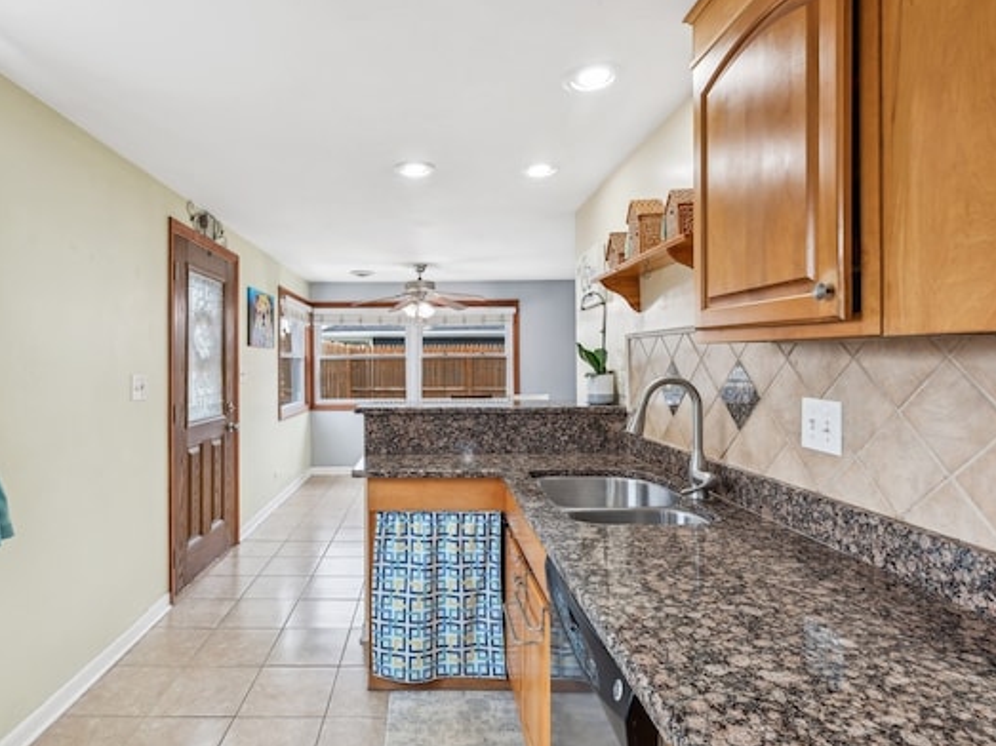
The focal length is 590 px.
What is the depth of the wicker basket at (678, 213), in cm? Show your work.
Opposite edges: (677, 188), (675, 237)
Real size ≈ 14.1 cm
Size in the image = sqrt((677 - 675)^2 + (237 - 188)^2) = 49 px
Depth = focal length * real size / size in the image = 590 * 14.1 / 49 = 169.8 cm
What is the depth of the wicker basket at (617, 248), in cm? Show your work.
Opposite edges: (616, 231), (614, 268)
Real size ≈ 15.0 cm
Size in the image = sqrt((616 - 614)^2 + (268 - 231)^2) = 37 px
Depth = focal length * real size / size in the image = 590 * 15.0 / 37 = 239.2 cm
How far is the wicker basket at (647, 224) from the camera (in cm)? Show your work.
Opposite edges: (638, 199), (638, 255)
Real size ≈ 18.9 cm
Size in the image = 255 - 199 = 56 px
Depth = focal length * real size / size in the image = 590 * 18.9 / 56 = 199.1 cm
